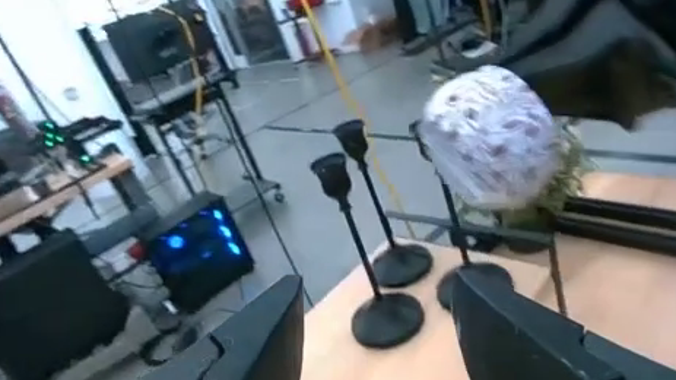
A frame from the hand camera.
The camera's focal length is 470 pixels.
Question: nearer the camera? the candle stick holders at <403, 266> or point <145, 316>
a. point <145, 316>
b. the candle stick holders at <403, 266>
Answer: b.

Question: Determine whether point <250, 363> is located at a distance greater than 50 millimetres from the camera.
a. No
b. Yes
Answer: b.

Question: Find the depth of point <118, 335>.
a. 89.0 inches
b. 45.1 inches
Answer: a.

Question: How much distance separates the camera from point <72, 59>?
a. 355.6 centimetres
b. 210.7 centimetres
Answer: a.

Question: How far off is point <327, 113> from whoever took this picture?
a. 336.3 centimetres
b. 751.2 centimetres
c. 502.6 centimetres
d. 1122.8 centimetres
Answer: c.

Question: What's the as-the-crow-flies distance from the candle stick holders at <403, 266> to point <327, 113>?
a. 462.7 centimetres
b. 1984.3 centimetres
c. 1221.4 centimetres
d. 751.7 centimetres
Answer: a.

